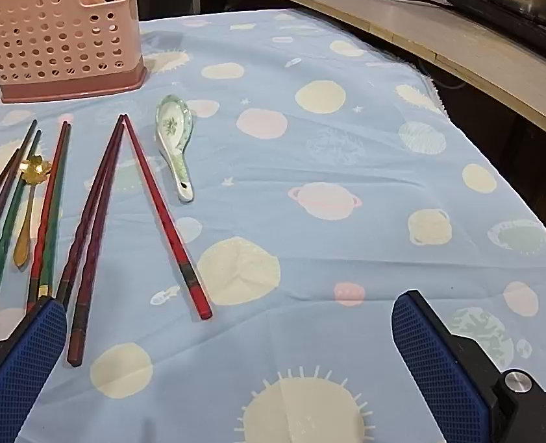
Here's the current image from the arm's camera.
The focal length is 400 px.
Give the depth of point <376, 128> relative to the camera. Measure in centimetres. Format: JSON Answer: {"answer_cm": 37.0}
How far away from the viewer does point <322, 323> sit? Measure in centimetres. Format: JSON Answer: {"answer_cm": 22.9}
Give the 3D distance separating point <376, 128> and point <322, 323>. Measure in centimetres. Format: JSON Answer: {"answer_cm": 21.5}
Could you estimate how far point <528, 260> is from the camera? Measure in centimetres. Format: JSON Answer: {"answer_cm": 26.7}
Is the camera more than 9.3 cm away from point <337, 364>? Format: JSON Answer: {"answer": true}
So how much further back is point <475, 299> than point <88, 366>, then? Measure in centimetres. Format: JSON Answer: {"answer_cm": 4.5}
